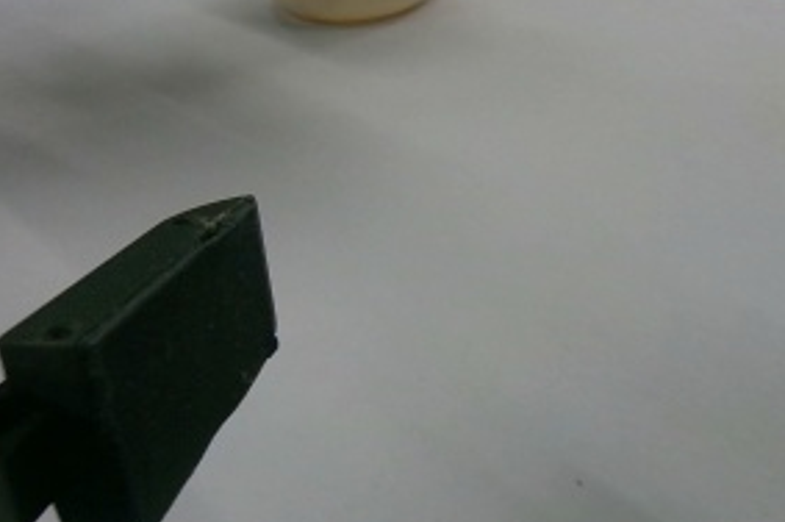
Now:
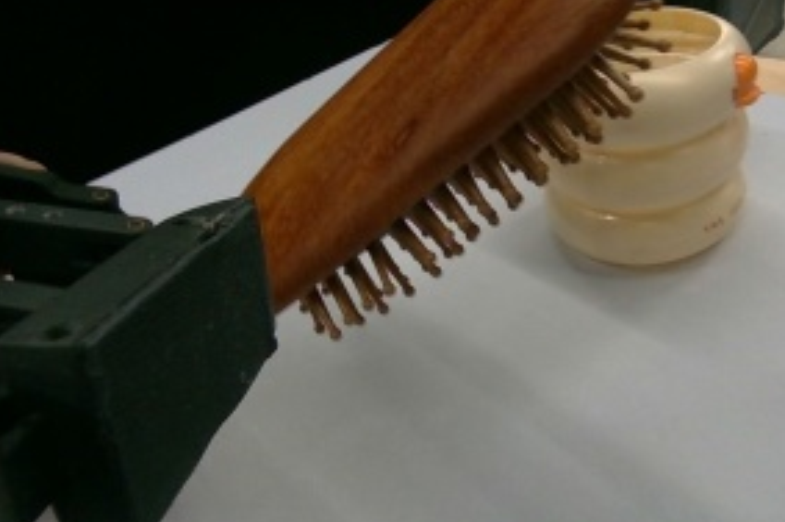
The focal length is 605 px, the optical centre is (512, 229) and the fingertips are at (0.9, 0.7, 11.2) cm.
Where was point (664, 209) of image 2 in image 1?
out of view
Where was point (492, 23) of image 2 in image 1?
out of view
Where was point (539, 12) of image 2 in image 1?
out of view
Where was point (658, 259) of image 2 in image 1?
[352, 13]
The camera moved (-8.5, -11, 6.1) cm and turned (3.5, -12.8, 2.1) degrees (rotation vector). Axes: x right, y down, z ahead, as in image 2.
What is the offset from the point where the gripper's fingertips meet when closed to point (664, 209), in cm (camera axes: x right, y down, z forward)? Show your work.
Same point in image 1: out of view, so can't triangulate
Depth by eye: about 27.3 cm
Right of the camera = (x - centre x) * depth / focal length = (664 - 512) * 27.3 / 605 = 6.9 cm
Down from the camera = (y - centre y) * depth / focal length = (209 - 229) * 27.3 / 605 = -0.9 cm
From the fingertips = (right, down, depth) - fingertips = (6.9, -0.9, 27.3) - (0.9, 0.7, 11.2) = (6.0, -1.6, 16.1) cm
Is that point where the fingertips would close? no
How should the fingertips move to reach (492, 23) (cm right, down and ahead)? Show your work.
Same point in image 1: out of view, so can't triangulate
Depth by eye: about 12.1 cm
Right of the camera = (x - centre x) * depth / focal length = (492 - 512) * 12.1 / 605 = -0.4 cm
Down from the camera = (y - centre y) * depth / focal length = (23 - 229) * 12.1 / 605 = -4.1 cm
From the fingertips = (right, down, depth) - fingertips = (-0.4, -4.1, 12.1) - (0.9, 0.7, 11.2) = (-1.3, -4.8, 0.9) cm
Is that point where the fingertips would close? no
